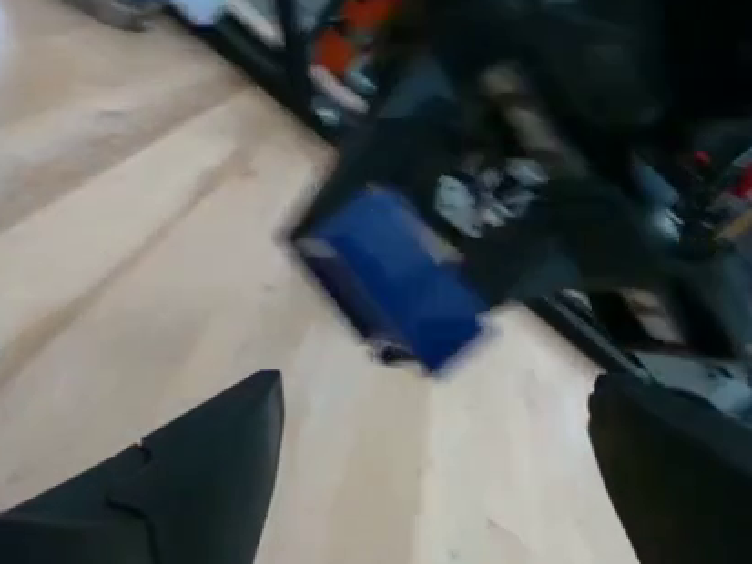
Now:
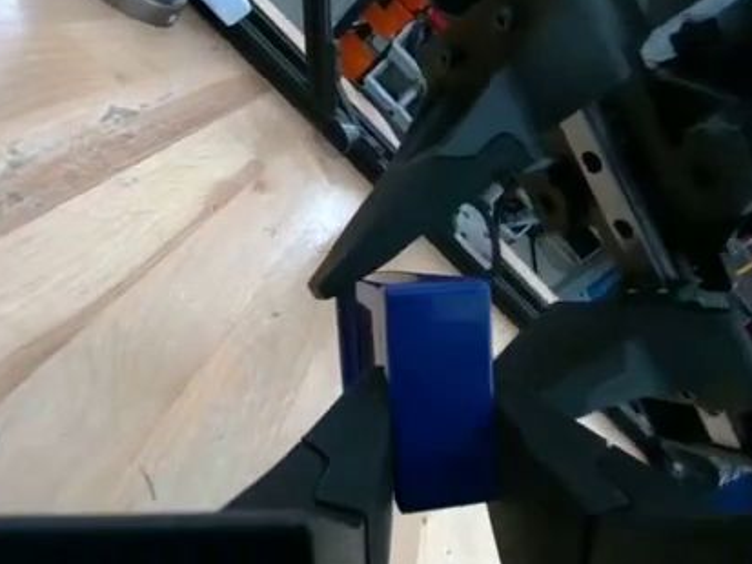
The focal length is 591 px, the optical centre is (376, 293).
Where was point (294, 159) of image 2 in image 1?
[277, 147]
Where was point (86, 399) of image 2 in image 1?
[97, 367]
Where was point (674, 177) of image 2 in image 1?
[591, 96]
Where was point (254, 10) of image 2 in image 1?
[229, 11]
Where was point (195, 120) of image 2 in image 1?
[178, 117]
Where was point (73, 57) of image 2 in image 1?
[57, 67]
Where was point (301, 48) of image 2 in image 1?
[277, 43]
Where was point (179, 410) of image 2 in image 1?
[184, 374]
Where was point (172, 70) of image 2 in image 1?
[151, 72]
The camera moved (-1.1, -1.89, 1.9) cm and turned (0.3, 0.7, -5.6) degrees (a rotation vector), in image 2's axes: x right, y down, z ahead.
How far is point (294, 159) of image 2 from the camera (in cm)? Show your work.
Match in image 1: (277, 147)
Lens distortion: small
Without the rotation = (277, 147) rotated by (-0.3, -0.7, 5.6) degrees = (284, 141)
Shift in y = 141 - 159 = -18 px
Pixels from centre = 141 - 293 = -152 px
Depth = (focal length * move down - pixels from centre * move ahead) / shift = (591 * (-1.89) - (-152) * 1.9) / (-18) = (-1116.99 - (-288.8)) / (-18) = -828.19 / (-18) = 46.0 cm
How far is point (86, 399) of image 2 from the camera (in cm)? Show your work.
Match in image 1: (97, 367)
Lens distortion: small
Without the rotation = (97, 367) rotated by (-0.3, -0.7, 5.6) degrees = (82, 342)
Shift in y = 342 - 399 = -57 px
Pixels from centre = 342 - 293 = 49 px
Depth = (focal length * move down - pixels from centre * move ahead) / shift = (591 * (-1.89) - 49 * 1.9) / (-57) = (-1116.99 - 93.1) / (-57) = -1210.09 / (-57) = 21.2 cm
